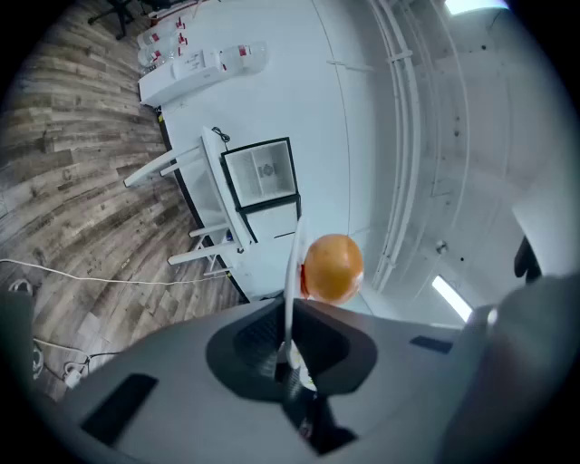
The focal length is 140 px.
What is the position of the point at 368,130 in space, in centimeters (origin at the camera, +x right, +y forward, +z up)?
(106.0, 142.8, 135.8)

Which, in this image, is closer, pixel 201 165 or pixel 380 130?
pixel 201 165

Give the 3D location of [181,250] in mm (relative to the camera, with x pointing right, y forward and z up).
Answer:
(-1071, 1152, -184)

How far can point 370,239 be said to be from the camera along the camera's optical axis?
2414 millimetres

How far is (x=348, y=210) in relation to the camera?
198.2cm

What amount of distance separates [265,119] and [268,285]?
2.44 m

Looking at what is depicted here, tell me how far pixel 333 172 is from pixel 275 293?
2298mm

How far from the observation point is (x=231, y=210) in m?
0.87

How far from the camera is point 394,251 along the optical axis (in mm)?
1910

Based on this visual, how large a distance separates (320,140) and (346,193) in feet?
2.68

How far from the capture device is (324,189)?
1.74 meters

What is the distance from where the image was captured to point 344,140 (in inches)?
57.56

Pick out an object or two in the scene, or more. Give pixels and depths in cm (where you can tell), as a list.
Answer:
- plate (293, 271)
- small black-framed fridge (262, 175): 106.7 cm
- food (333, 267)

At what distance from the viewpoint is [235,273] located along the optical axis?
204.7 cm

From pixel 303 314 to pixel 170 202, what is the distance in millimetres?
1616

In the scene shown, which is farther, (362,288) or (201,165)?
(362,288)

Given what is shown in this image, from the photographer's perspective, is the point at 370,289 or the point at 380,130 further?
the point at 370,289

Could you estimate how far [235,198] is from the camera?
0.92 metres
